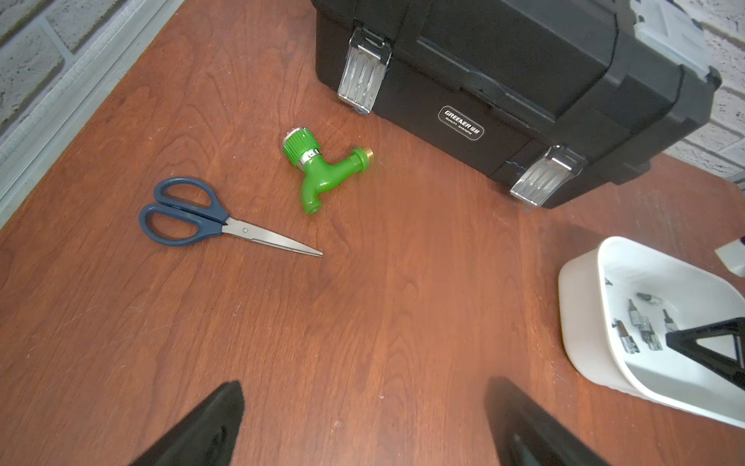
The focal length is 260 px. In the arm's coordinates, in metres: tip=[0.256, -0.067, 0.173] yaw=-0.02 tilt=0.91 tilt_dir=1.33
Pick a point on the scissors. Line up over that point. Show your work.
Scissors: pixel (213, 220)
Spot straight below the gripper: (320, 372)
Offset right in the image: about -0.114 m
Offset up in the image: about 0.127 m
Image right, in the arm's axes = (cos(yaw), sin(yaw)) = (cos(-0.02), sin(-0.02)) = (1.000, -0.020)
Image up, in the arm's axes = (-sin(yaw), cos(yaw)) = (0.020, 1.000)
Move = offset right * image right + offset up * image up = -0.114 * (1.000, -0.020) + 0.127 * (0.020, 1.000) = (-0.111, 0.129) m
Goal = tip + move = (0.256, -0.067) + (-0.111, 0.129) = (0.145, 0.062) m
Length of the move = sqrt((-0.111)^2 + 0.129^2) = 0.170 m
Already lined up (within 0.02 m)? 0.170 >= 0.02, so no
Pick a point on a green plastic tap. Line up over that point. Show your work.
Green plastic tap: pixel (324, 177)
Spot straight below the gripper: (320, 372)
Offset right in the image: about -0.011 m
Offset up in the image: about 0.180 m
Image right, in the arm's axes = (cos(yaw), sin(yaw)) = (cos(-0.02), sin(-0.02)) = (1.000, -0.020)
Image up, in the arm's axes = (-sin(yaw), cos(yaw)) = (0.020, 1.000)
Move = offset right * image right + offset up * image up = -0.011 * (1.000, -0.020) + 0.180 * (0.020, 1.000) = (-0.007, 0.180) m
Goal = tip + move = (0.256, -0.067) + (-0.007, 0.180) = (0.249, 0.113) m
Length of the move = sqrt((-0.007)^2 + 0.180^2) = 0.180 m
Already lined up (within 0.02 m)? 0.180 >= 0.02, so no
